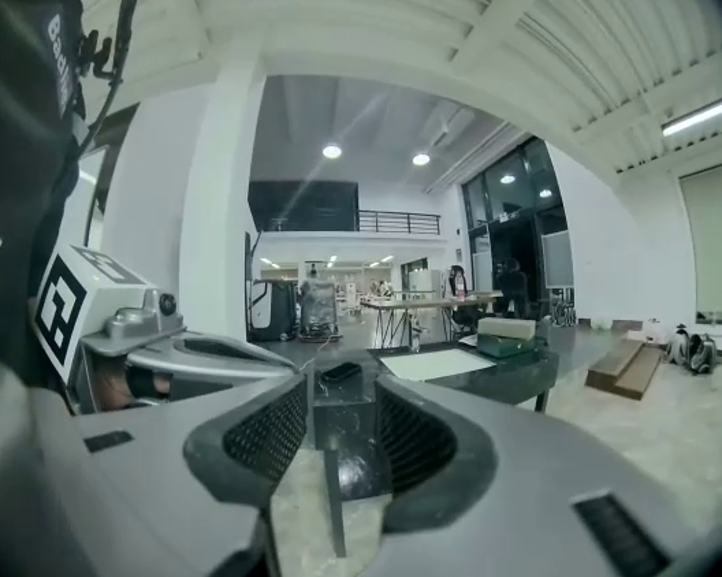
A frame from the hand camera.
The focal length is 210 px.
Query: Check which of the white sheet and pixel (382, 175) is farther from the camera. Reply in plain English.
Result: Given the white sheet and pixel (382, 175), the farther one from the lens is pixel (382, 175).
